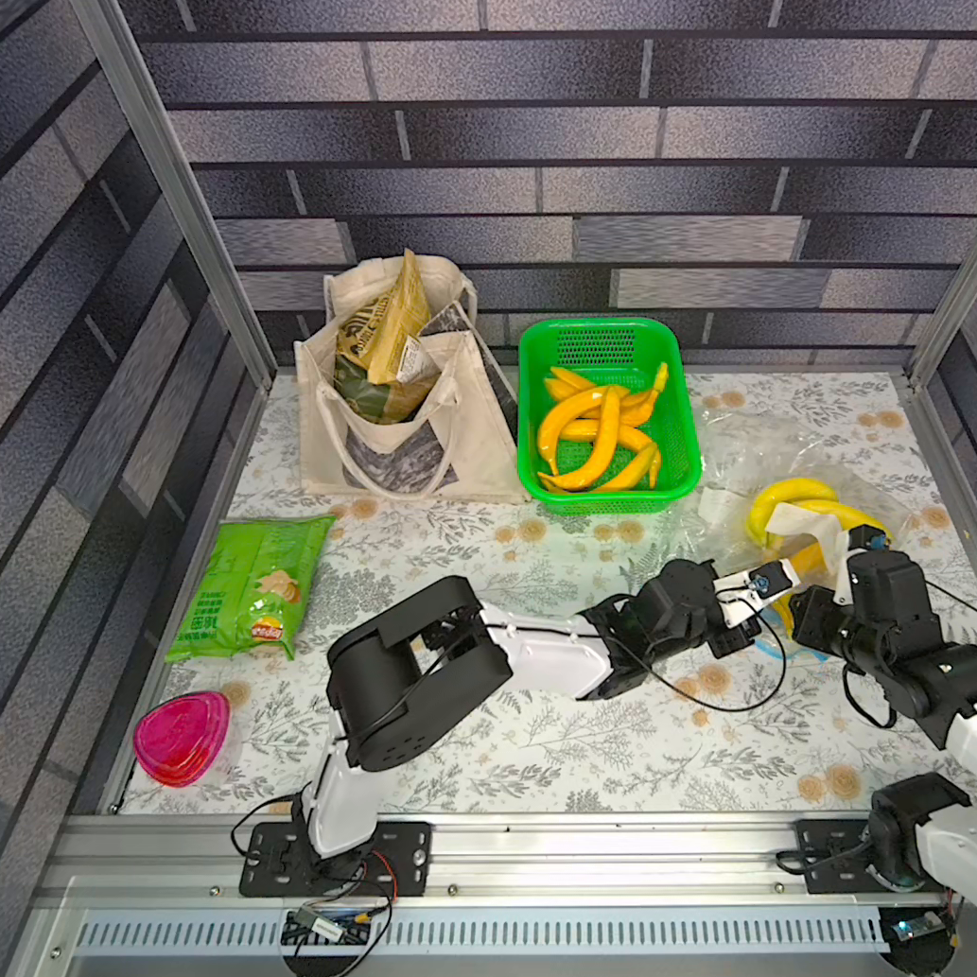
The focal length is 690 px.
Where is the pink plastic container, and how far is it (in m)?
(179, 738), 0.740 m
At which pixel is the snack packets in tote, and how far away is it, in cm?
(374, 333), 95.2 cm
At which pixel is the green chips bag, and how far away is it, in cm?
(255, 581), 90.4 cm
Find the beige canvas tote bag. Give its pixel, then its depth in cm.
(457, 441), 92.0 cm
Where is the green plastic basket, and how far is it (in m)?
(618, 353), 1.215 m
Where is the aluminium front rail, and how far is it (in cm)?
(708, 915), 72.7 cm
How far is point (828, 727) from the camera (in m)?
0.848
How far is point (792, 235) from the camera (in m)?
1.069
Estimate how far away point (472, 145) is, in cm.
95.8
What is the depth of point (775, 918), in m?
0.723
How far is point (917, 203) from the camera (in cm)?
102.7
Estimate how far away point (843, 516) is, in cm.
91.4
